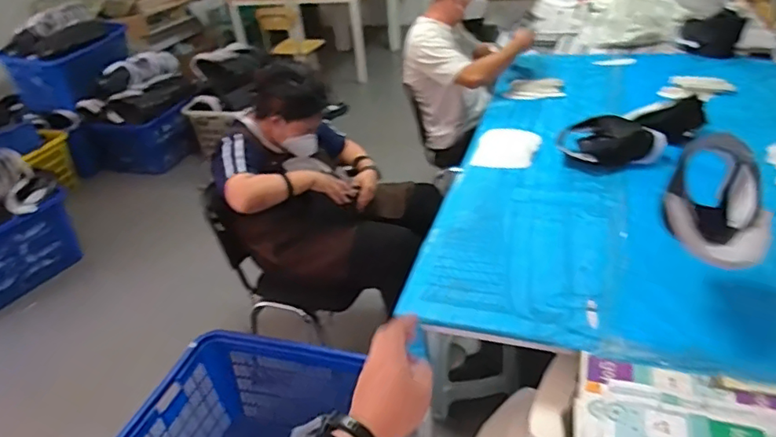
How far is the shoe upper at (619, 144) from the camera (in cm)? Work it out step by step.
Edges: (556, 142), (668, 142)
True size ~ 35.3 cm
Apparent size = 668 - 556 = 112 px
Focal length ~ 560 px
Depth = focal length * true size / apparent size = 560 * 35.3 / 112 = 176.5 cm
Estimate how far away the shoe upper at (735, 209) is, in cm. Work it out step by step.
Edges: (720, 133), (721, 267)
True size ~ 28.5 cm
Apparent size = sqrt((721 - 720)**2 + (267 - 133)**2) = 134 px
Depth = focal length * true size / apparent size = 560 * 28.5 / 134 = 119.1 cm
